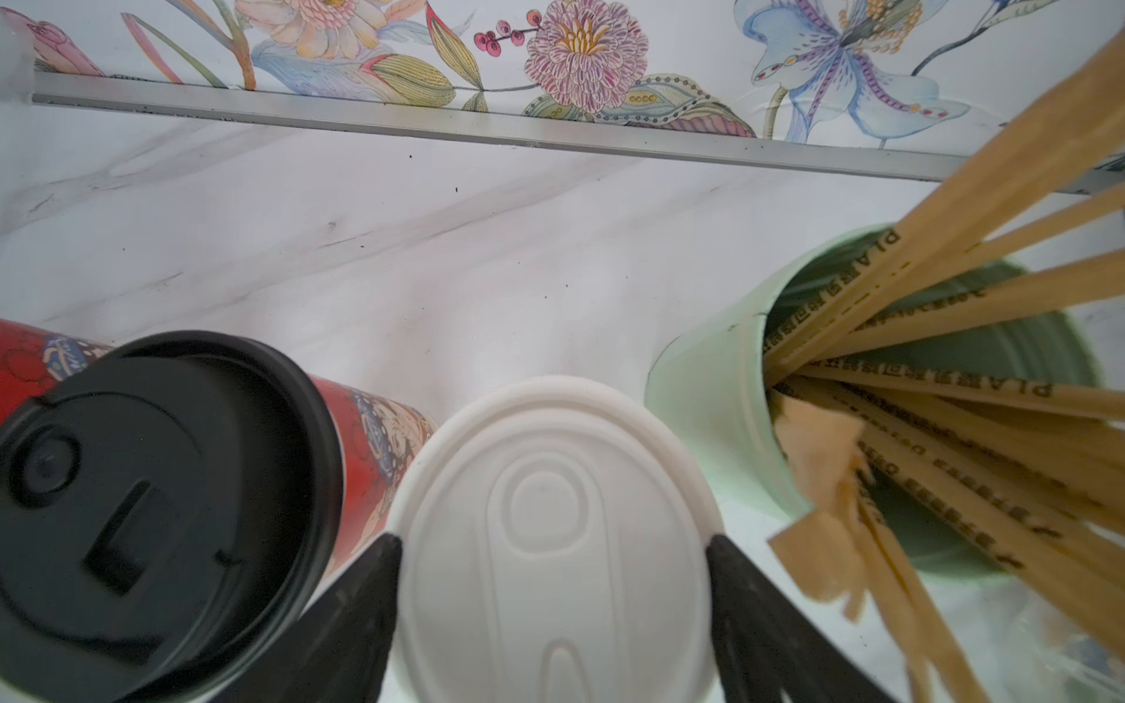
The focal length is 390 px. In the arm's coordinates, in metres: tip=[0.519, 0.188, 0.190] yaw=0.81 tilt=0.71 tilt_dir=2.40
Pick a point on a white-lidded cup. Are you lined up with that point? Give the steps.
White-lidded cup: at (552, 481)
Where the gripper would land if lowered straight down: (552, 561)
Error right in the image ≈ 0.000 m
Error up in the image ≈ 0.018 m
Image right, in the arm's axes = (cos(yaw), sin(yaw)) = (cos(0.81), sin(0.81)) = (0.689, 0.724)
Image up, in the arm's axes = (-sin(yaw), cos(yaw)) = (-0.724, 0.689)
Move = error right × image right + error up × image up = 0.000 × (0.689, 0.724) + 0.018 × (-0.724, 0.689) = (-0.013, 0.012) m
New position = tip + move = (0.519, 0.188) + (-0.013, 0.012) = (0.506, 0.200) m
Distance to move = √((-0.013)² + 0.012²) = 0.018 m
Lined up (within 0.02 m)? 0.018 < 0.02, so yes
